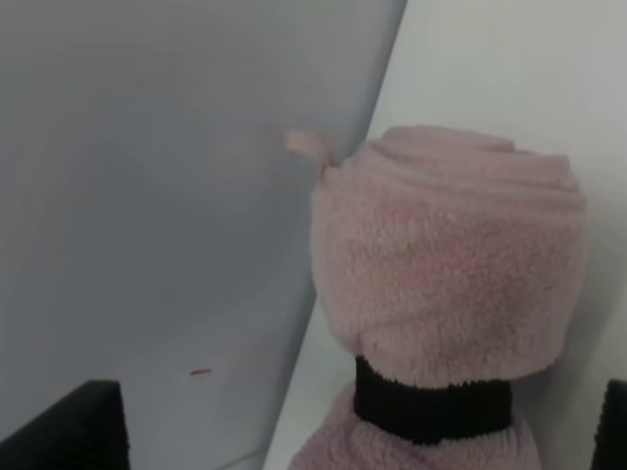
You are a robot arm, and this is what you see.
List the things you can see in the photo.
A rolled pink towel with a black band around it, a pale surface, a grey surface with a small red mark, and dark gripper tips at the lower edges.
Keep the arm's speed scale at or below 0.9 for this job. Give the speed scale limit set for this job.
The speed scale limit is 0.9.
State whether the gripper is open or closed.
Open
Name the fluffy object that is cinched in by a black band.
A rolled towel
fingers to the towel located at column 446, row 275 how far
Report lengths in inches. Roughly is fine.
Roughly 4 inches.
